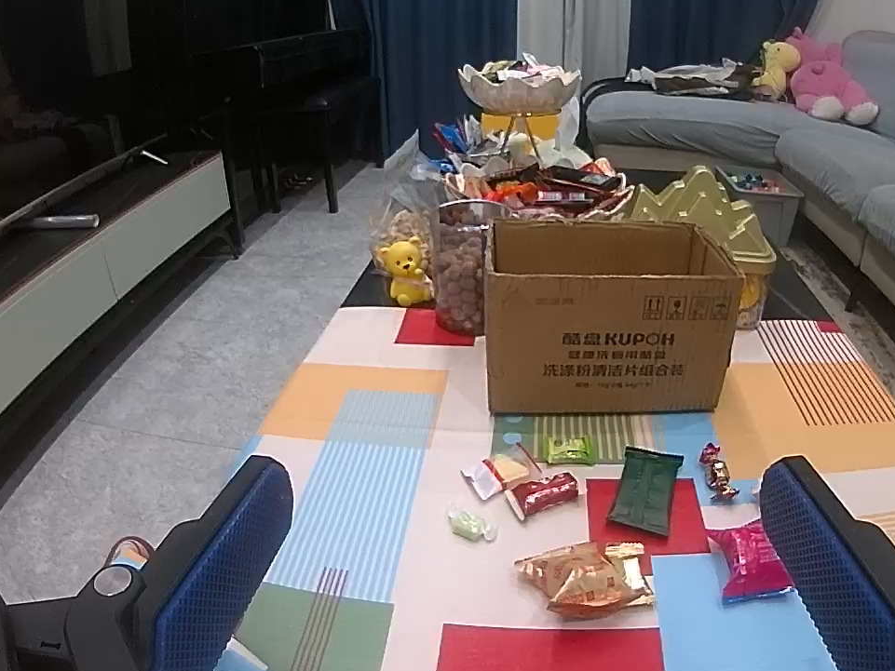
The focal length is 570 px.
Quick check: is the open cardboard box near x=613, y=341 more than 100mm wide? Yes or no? yes
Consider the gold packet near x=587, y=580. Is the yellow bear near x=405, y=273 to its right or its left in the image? left
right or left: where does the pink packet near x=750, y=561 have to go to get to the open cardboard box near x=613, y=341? left
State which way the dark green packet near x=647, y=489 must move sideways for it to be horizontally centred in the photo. left
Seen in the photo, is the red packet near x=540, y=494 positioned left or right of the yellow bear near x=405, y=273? right
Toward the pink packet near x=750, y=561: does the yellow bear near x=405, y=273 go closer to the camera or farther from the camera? closer
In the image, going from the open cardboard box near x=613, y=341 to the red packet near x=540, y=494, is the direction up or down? down
